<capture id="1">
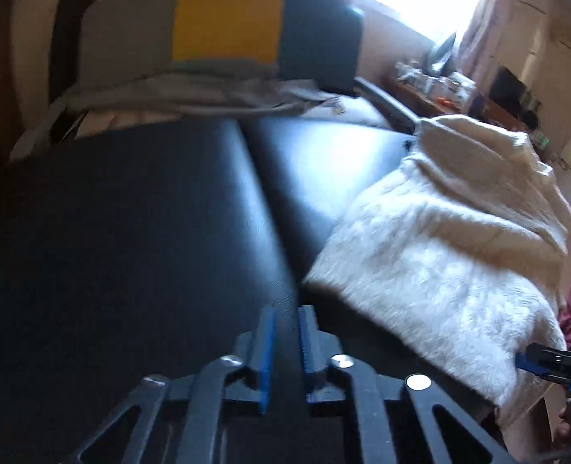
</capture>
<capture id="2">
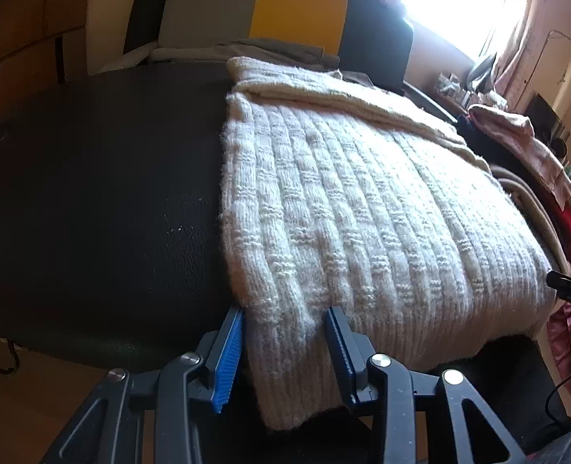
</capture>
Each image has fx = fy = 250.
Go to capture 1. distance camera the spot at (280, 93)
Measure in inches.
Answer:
26.9 inches
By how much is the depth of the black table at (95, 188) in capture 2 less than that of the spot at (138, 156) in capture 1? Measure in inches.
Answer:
6.0 inches
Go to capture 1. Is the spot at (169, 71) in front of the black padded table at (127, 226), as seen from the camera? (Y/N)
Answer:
N
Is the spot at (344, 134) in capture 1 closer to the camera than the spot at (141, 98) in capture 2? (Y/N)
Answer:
N
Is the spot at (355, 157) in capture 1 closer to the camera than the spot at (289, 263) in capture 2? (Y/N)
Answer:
N
